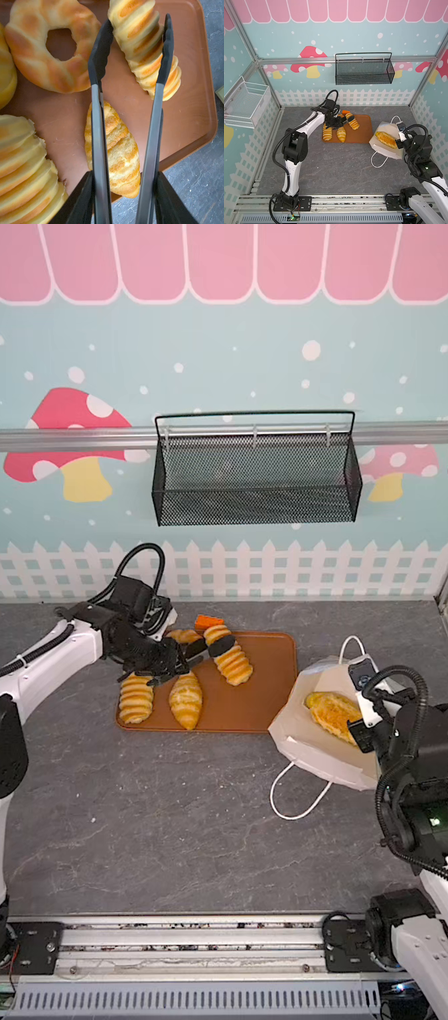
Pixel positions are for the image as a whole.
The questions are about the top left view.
<question>Alignment to the ridged roll at (141,44), two components please: lateral and vertical. A rough figure will do.</question>
<answer>0.02m right, 0.08m up.</answer>
<question>Along the line the hand is pointing, how far ahead of the fingertips does the ridged roll at (141,44) lie? A rough figure will do.</question>
<answer>0.10m.</answer>
